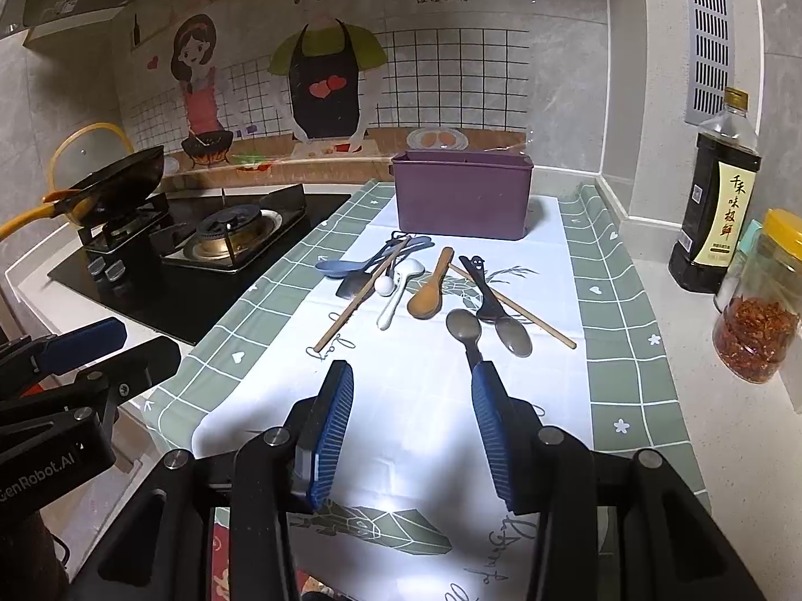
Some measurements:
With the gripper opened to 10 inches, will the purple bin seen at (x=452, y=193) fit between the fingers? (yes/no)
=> yes
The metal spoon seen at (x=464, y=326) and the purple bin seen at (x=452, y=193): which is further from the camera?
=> The purple bin, by depth.
